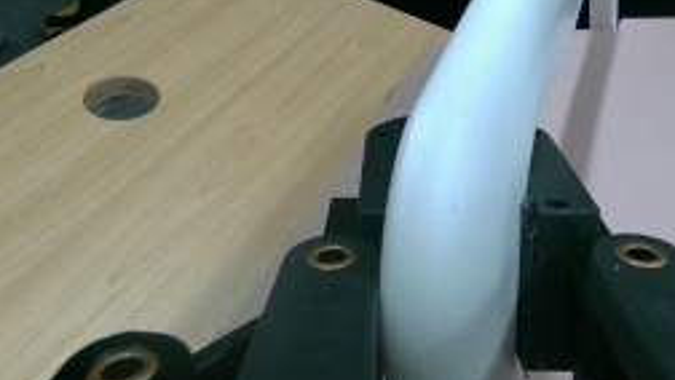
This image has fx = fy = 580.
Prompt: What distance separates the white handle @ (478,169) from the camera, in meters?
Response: 0.079

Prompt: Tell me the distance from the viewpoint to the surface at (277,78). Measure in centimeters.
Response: 47.0

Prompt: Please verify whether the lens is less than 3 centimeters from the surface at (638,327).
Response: No

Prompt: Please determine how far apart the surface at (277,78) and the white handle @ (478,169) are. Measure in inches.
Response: 16.0

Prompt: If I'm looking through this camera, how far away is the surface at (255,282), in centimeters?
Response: 34.0

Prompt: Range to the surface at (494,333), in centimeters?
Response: 8.1

